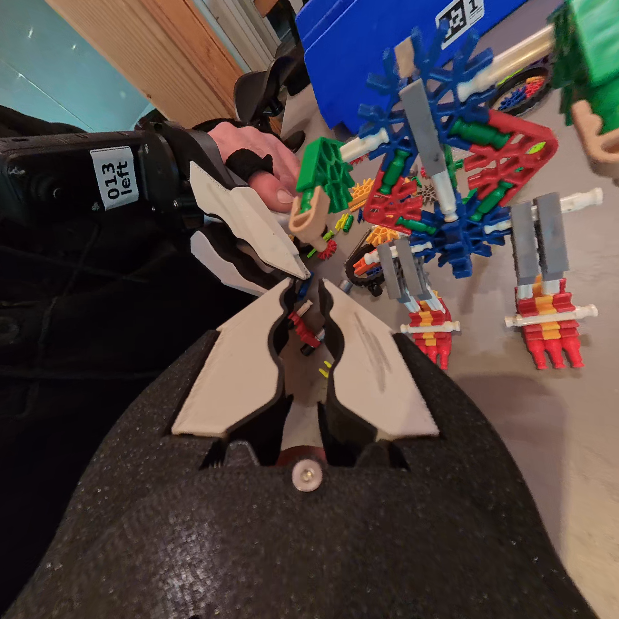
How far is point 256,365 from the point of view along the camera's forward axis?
8.1cm

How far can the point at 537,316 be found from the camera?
12.4cm

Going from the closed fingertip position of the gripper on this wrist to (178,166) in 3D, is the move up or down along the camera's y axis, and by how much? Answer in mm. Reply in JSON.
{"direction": "up", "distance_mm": 79}

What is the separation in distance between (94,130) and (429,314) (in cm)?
359.8

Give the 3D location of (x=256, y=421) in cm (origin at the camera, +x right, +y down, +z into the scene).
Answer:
(-1.4, 2.9, 6.6)

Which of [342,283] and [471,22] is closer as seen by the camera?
[342,283]

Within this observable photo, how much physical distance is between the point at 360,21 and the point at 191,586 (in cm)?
38.1

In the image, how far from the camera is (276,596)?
38 millimetres

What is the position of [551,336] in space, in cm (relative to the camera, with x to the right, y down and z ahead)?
(11.6, 1.3, 12.5)

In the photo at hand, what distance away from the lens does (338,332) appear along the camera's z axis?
9.9 centimetres

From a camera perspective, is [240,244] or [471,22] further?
[471,22]

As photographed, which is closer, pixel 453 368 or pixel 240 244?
pixel 453 368

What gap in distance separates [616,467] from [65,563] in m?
0.175

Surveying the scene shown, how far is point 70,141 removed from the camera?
15.4cm

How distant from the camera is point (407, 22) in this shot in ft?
0.825

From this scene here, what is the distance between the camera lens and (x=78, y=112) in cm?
244.5

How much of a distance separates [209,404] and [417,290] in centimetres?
10.3

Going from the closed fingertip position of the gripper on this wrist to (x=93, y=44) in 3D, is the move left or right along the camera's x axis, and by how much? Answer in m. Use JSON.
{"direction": "left", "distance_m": 0.464}

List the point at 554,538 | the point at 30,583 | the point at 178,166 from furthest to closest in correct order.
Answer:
the point at 178,166
the point at 554,538
the point at 30,583

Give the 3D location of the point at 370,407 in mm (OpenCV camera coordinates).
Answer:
(16, 26, 69)

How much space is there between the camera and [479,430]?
64 mm

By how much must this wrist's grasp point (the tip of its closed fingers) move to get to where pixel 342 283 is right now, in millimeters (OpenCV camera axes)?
(28, -8, 72)

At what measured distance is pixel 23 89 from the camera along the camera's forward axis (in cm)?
224.1

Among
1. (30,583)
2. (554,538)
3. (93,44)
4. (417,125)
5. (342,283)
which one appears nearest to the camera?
(30,583)

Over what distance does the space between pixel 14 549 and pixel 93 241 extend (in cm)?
20.6

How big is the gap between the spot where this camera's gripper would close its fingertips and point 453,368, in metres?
0.098

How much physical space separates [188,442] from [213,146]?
0.522ft
